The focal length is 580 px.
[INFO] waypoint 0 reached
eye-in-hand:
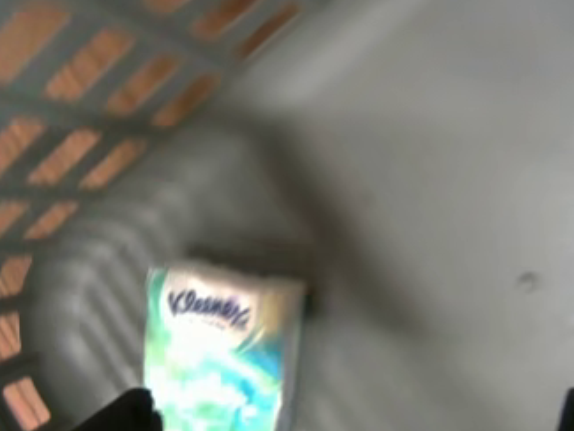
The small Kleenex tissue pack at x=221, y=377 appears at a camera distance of 0.196 metres.
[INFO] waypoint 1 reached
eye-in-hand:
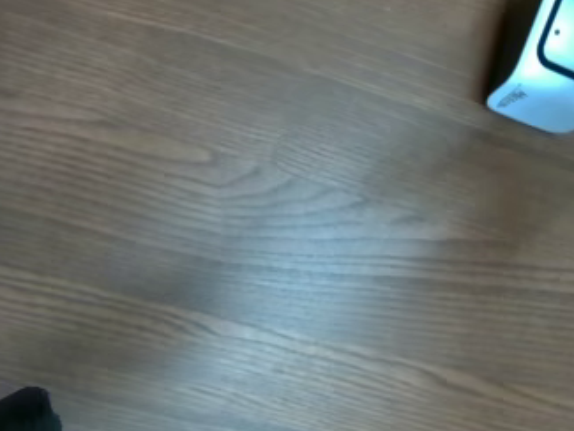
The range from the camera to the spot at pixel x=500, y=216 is 0.495 metres.
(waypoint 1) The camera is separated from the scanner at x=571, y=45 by 0.443 metres.
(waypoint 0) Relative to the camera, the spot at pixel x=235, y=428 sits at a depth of 0.196 metres.
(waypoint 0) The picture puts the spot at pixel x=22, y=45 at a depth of 0.135 metres.
